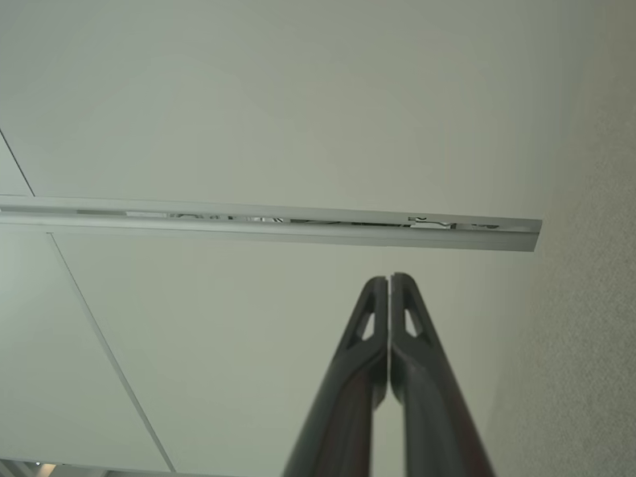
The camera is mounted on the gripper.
The image puts the spot at pixel (x=465, y=336) at a depth of 33.8 inches.
For the wall seen at (x=234, y=76) versus the spot at pixel (x=199, y=378), closer to the camera is the wall seen at (x=234, y=76).
The spot at pixel (x=563, y=30) sits 21.1 inches from the camera.
Straight-line distance, the spot at pixel (x=549, y=106) to the spot at pixel (x=465, y=336): 20.3 inches.
